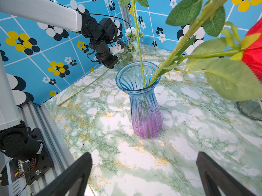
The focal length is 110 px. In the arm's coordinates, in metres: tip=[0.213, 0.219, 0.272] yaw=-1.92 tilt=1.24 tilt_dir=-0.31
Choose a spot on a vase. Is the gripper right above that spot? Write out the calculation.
Vase: pixel (145, 105)
Going straight down, the gripper lands at: (152, 192)
Offset right in the image ≈ -0.003 m
Offset up in the image ≈ 0.142 m
Image right, in the arm's axes = (cos(yaw), sin(yaw)) = (cos(-1.92), sin(-1.92)) = (-0.342, -0.940)
Image up, in the arm's axes = (-sin(yaw), cos(yaw)) = (0.940, -0.342)
Move = offset right × image right + offset up × image up = -0.003 × (-0.342, -0.940) + 0.142 × (0.940, -0.342) = (0.135, -0.046) m
New position = tip + move = (0.213, 0.219) + (0.135, -0.046) = (0.348, 0.173) m
Distance to move = √(0.135² + (-0.046)²) = 0.143 m
Lined up (within 0.02 m)? 0.143 ≥ 0.02, so no
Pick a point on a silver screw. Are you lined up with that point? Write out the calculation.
Silver screw: pixel (37, 172)
Going straight down, the gripper lands at: (152, 192)
Offset right in the image ≈ -0.348 m
Offset up in the image ≈ 0.045 m
Image right, in the arm's axes = (cos(yaw), sin(yaw)) = (cos(-1.92), sin(-1.92)) = (-0.342, -0.940)
Image up, in the arm's axes = (-sin(yaw), cos(yaw)) = (0.940, -0.342)
Move = offset right × image right + offset up × image up = -0.348 × (-0.342, -0.940) + 0.045 × (0.940, -0.342) = (0.161, 0.312) m
New position = tip + move = (0.213, 0.219) + (0.161, 0.312) = (0.374, 0.531) m
Distance to move = √(0.161² + 0.312²) = 0.351 m
Lined up (within 0.02 m)? 0.351 ≥ 0.02, so no
